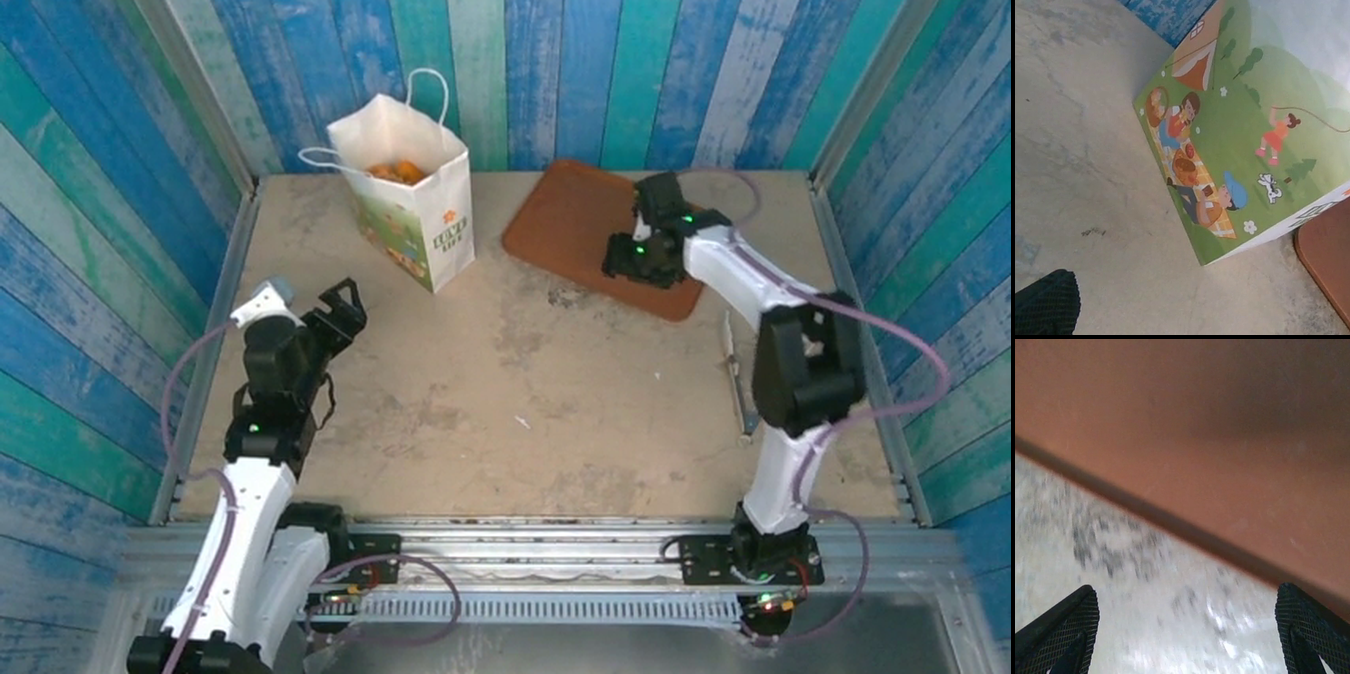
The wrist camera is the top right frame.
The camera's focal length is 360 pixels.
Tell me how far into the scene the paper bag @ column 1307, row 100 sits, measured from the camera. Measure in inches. about 10.3 in
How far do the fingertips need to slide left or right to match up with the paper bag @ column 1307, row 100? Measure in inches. 2.0 in to the right
